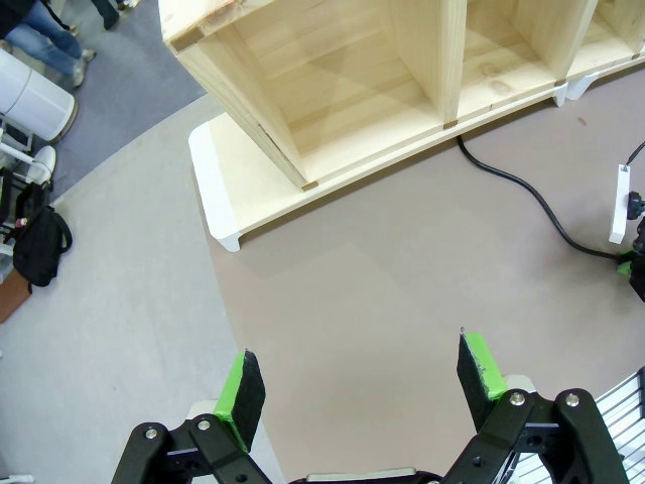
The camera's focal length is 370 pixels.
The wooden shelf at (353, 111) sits 44.2 centimetres from the camera.
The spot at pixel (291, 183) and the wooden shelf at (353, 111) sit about 12.1 centimetres from each other.
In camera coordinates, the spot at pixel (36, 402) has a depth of 155.2 centimetres.
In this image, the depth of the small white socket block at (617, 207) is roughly 26.3 centimetres.
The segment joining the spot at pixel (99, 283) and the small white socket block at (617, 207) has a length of 189.6 centimetres.
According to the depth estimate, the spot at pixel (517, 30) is 41.1 centimetres from the camera.
